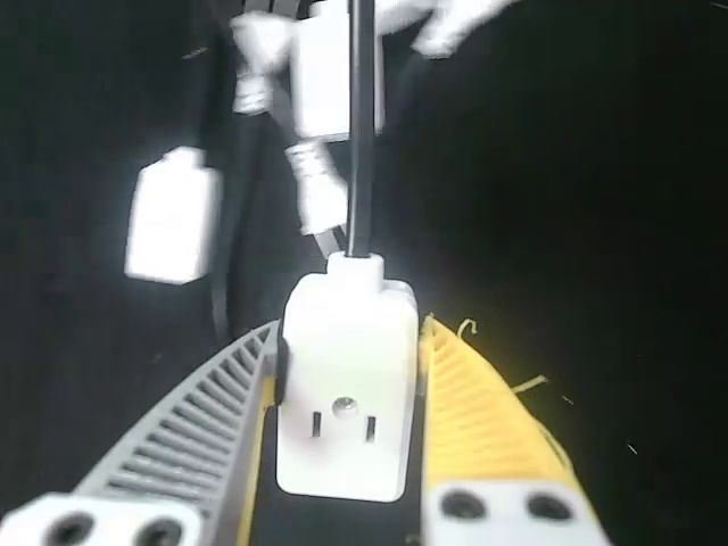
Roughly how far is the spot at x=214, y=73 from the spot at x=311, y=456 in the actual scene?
7.0 inches

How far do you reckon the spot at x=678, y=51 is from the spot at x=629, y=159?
1.9 inches

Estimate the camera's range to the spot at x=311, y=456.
5.3 inches

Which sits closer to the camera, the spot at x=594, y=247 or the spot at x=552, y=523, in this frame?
The spot at x=552, y=523

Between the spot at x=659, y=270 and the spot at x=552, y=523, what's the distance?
7.7 inches

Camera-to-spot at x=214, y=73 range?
9.2 inches

